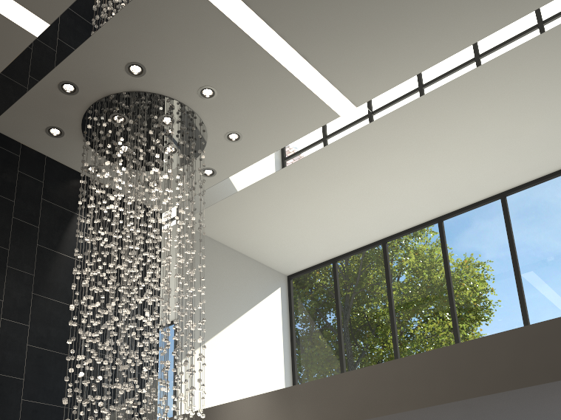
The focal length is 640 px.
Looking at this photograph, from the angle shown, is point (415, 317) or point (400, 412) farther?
point (415, 317)

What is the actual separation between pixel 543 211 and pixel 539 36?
8.12 feet

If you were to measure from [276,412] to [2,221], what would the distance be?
3392 mm

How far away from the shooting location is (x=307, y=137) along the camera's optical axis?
724 cm

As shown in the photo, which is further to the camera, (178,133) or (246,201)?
(246,201)

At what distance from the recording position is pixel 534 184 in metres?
8.13

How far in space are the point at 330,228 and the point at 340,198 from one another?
75 centimetres

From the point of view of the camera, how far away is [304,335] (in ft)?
31.2

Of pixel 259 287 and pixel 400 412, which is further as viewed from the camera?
pixel 259 287

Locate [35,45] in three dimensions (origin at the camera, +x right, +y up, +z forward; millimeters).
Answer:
(-2148, 1409, 5993)

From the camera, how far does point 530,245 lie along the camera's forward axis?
782cm

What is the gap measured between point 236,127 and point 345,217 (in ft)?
7.68

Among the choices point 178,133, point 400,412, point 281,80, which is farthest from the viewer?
point 178,133

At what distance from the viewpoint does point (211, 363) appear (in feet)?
26.4

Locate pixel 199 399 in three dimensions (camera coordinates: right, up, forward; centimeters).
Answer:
(-101, -234, 764)

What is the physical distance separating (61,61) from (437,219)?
510 cm

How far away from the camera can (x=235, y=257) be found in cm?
930

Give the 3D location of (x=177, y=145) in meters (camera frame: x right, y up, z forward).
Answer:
(-1.12, 0.68, 7.24)

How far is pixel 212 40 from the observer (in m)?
6.04

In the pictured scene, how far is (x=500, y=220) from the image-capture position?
324 inches

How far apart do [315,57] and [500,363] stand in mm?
3219

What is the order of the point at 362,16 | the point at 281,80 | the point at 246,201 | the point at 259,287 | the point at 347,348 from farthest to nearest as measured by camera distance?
the point at 259,287, the point at 347,348, the point at 246,201, the point at 281,80, the point at 362,16

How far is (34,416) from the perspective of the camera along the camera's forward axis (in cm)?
587
